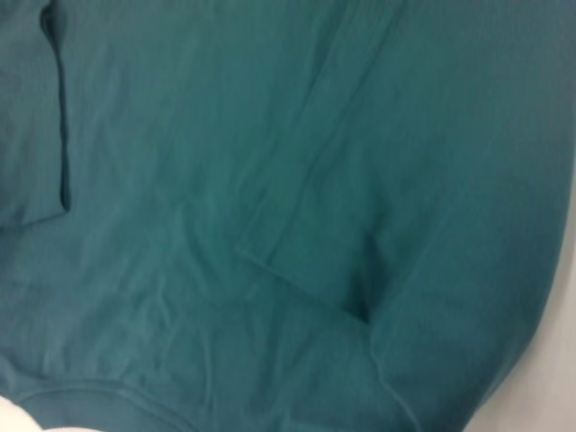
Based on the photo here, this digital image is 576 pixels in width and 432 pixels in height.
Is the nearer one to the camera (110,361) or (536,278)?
(536,278)

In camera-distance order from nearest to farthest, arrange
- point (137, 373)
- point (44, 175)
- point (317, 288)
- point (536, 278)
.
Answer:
1. point (536, 278)
2. point (317, 288)
3. point (137, 373)
4. point (44, 175)

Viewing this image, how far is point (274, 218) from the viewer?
0.965 feet

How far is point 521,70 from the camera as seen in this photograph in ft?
0.79

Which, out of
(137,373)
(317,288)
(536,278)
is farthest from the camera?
(137,373)

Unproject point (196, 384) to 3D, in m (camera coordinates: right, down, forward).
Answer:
(-0.054, 0.094, 0.307)

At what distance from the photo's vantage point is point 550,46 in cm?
23.4

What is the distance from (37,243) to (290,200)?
21.4cm

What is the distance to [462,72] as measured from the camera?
25.5cm

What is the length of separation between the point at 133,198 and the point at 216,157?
0.221 feet

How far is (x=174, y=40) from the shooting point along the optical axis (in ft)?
1.16

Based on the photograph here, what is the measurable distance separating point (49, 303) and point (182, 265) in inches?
4.69

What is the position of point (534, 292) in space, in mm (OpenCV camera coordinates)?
(104, 32, 238)

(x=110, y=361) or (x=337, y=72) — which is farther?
(x=110, y=361)

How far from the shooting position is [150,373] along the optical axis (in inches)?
12.70

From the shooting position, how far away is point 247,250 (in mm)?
302

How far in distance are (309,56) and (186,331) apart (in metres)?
0.17

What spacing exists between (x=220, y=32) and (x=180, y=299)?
0.16 m

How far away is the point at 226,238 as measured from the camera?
31.3 cm

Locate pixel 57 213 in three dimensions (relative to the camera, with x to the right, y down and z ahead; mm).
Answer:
(-169, -3, 392)

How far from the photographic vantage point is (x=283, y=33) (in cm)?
31.1

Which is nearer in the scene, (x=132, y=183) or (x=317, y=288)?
(x=317, y=288)

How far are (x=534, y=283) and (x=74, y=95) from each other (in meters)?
0.33
